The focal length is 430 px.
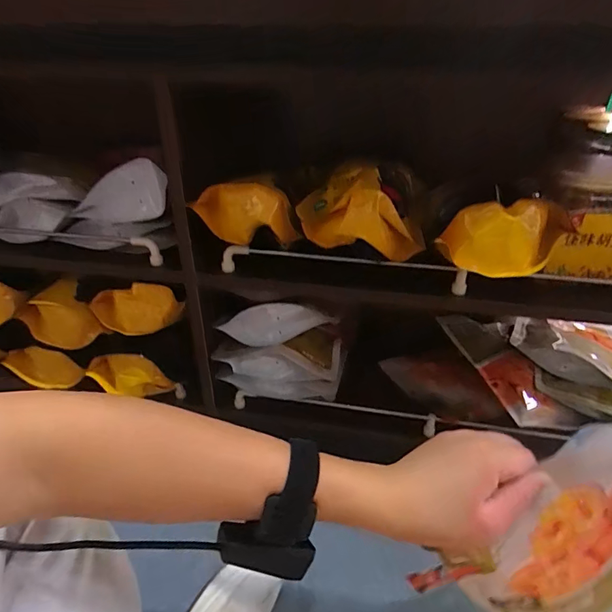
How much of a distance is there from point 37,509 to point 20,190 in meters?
0.426

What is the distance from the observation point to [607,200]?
0.424m

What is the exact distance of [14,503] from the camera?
0.245 metres

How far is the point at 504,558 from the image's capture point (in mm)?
347

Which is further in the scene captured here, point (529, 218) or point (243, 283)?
point (243, 283)

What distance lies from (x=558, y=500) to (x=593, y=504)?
0.103 feet

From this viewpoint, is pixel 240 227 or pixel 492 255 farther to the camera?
pixel 240 227

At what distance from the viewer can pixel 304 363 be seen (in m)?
0.555

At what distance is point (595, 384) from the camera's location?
0.577 meters

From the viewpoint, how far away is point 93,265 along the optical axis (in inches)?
20.83

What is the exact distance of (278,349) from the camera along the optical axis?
55.1cm

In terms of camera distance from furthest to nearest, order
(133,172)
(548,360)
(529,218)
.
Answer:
(548,360) → (133,172) → (529,218)

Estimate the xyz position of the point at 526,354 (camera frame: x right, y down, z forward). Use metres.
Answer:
(0.305, 0.067, 0.602)

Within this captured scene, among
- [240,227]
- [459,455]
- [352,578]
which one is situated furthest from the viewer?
[352,578]

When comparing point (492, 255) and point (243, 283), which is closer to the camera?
point (492, 255)

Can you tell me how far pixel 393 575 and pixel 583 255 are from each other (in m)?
0.436

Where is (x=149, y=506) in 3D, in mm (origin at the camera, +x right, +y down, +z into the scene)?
(-100, 128, 278)

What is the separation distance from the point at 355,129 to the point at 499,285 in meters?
0.280

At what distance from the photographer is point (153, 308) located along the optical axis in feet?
1.752

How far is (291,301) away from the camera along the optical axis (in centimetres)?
52.6

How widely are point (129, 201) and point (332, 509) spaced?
41.6cm

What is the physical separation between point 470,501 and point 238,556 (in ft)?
0.557

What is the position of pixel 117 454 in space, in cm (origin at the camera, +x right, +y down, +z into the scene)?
(-11.5, 9.1, 26.5)
